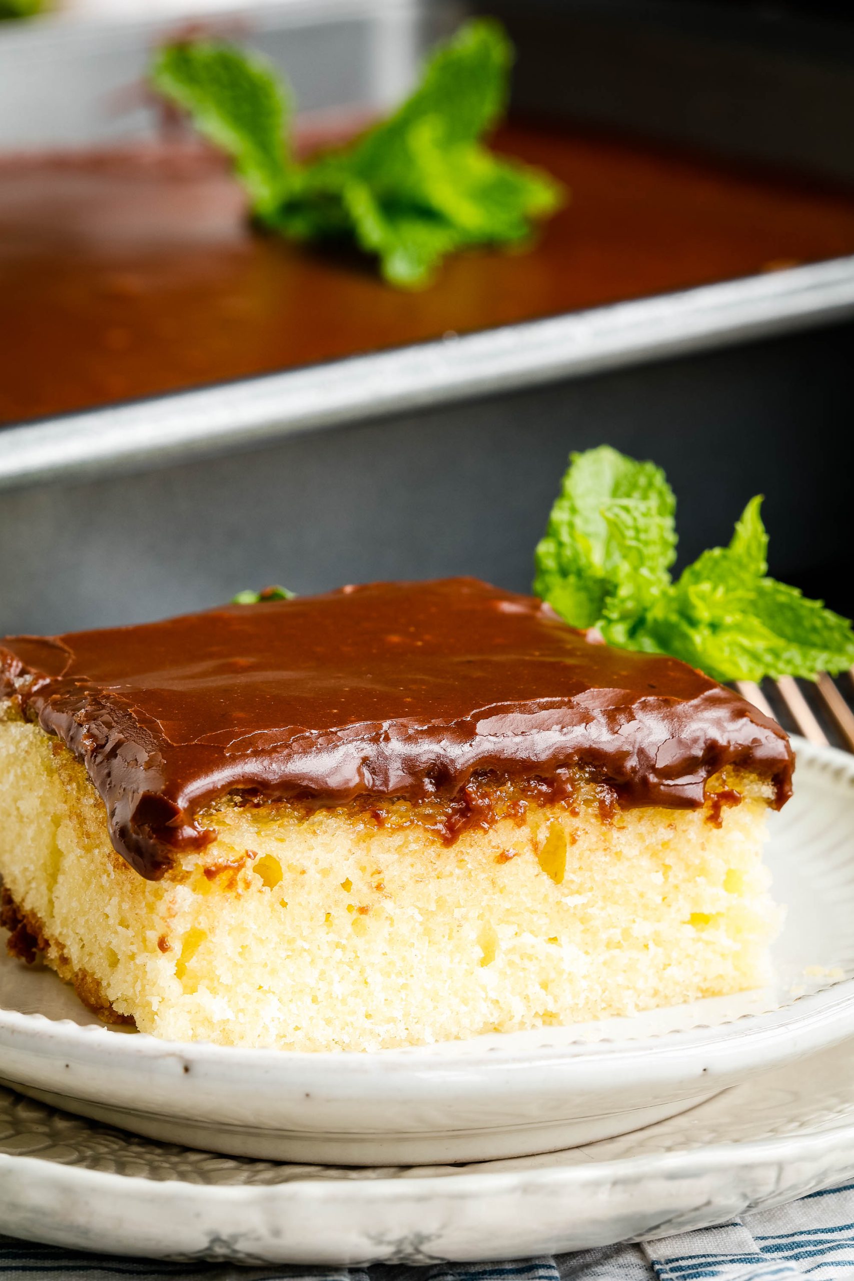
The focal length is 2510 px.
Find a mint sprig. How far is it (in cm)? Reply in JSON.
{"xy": [385, 165], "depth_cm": 39.6}
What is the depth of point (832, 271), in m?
0.36
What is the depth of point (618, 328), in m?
0.34
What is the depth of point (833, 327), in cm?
36.3
